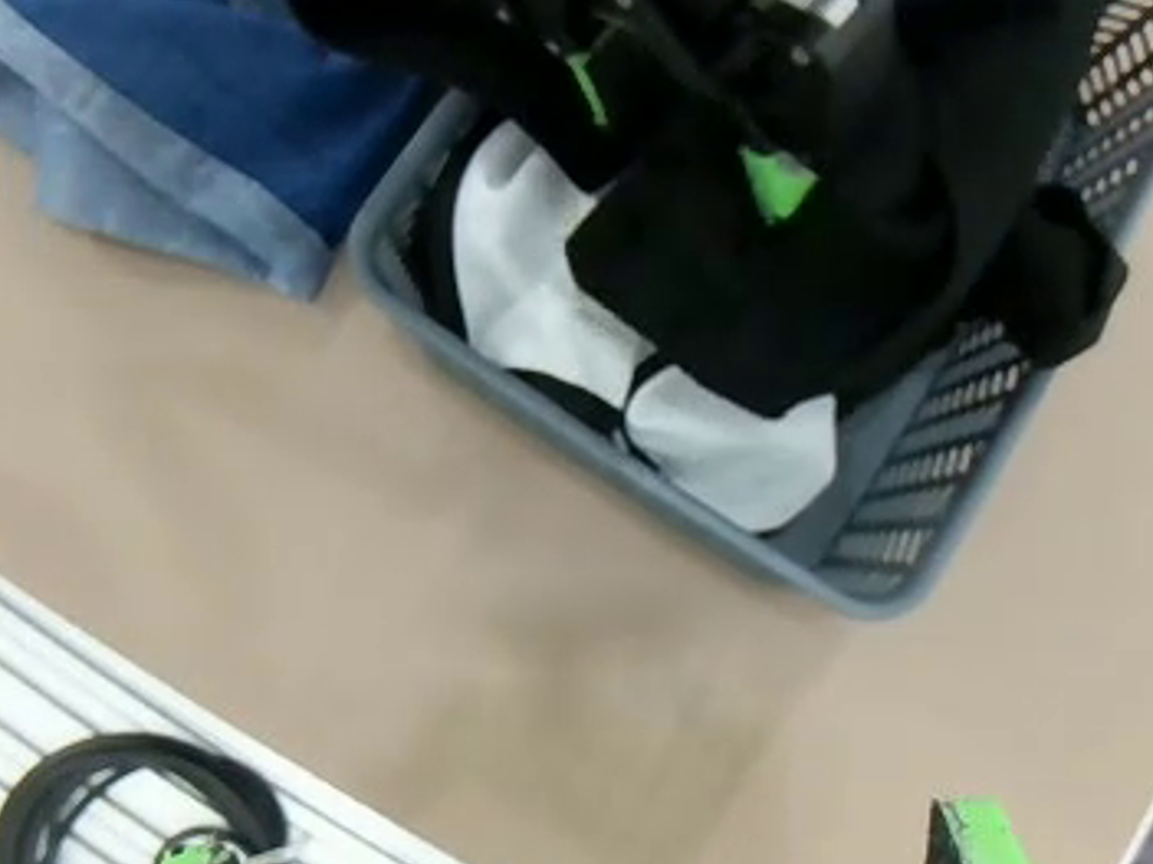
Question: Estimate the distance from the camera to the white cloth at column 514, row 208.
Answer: Around 376 millimeters.

